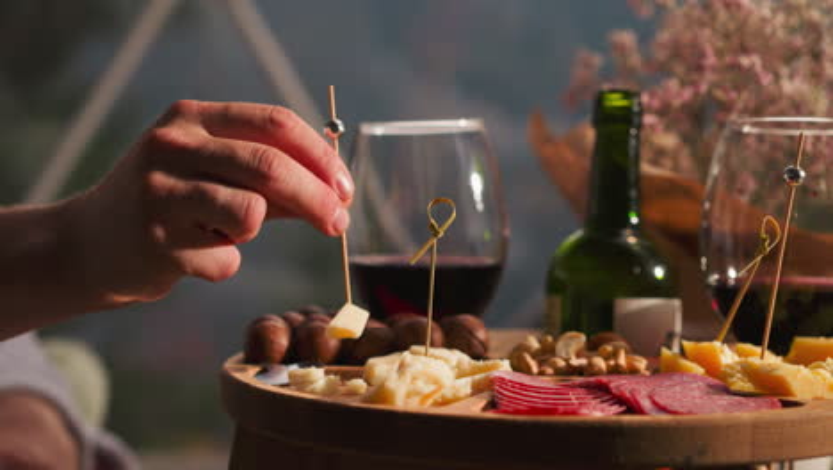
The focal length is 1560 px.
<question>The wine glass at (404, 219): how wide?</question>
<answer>About 97mm</answer>
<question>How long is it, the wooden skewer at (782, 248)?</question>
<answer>About 119mm</answer>
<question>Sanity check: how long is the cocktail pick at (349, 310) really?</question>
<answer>About 124mm</answer>
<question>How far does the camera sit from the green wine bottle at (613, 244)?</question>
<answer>About 977mm</answer>
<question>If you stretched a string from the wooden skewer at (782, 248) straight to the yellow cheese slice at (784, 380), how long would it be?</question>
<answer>About 83mm</answer>
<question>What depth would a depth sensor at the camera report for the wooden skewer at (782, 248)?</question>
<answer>About 800mm</answer>
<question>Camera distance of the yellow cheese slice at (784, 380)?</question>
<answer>About 747mm</answer>
